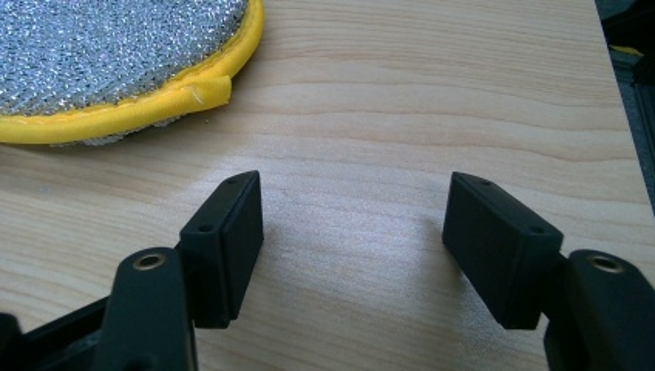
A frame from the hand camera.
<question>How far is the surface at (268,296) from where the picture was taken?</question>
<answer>It's 9.9 centimetres away.</answer>
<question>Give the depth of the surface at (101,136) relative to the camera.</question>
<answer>Looks like 10.8 centimetres.</answer>
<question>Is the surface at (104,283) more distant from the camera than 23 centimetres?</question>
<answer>No.</answer>
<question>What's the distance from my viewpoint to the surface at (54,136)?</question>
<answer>I'd say 10.3 centimetres.</answer>
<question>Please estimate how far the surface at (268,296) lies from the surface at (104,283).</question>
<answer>Around 5.0 centimetres.</answer>
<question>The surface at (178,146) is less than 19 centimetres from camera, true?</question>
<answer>Yes.</answer>
